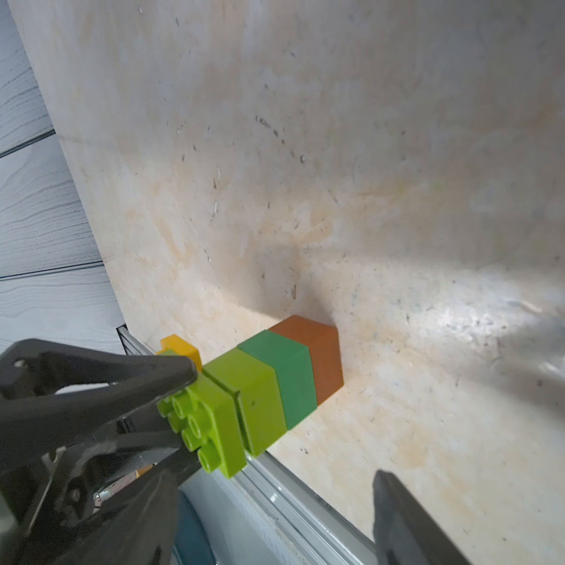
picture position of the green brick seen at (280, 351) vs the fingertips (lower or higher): Higher.
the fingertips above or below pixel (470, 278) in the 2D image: Below.
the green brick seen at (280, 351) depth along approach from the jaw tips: 0.052 metres.
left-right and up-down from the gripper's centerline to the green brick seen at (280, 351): 0.001 metres to the right / 0.007 metres up.
